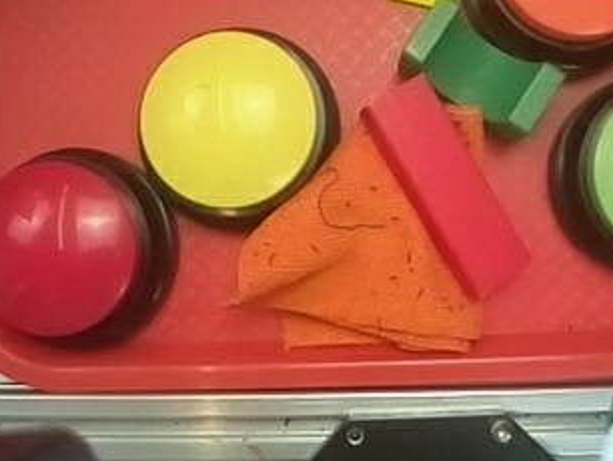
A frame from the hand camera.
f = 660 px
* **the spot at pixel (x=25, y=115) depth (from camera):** 302 mm
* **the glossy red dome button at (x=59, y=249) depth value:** 270 mm
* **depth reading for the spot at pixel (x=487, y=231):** 266 mm
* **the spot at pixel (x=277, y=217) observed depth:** 268 mm
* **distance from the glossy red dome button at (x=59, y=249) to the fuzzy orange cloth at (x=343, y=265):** 114 mm
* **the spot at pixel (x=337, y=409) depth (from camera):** 281 mm
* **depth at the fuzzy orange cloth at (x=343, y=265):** 276 mm
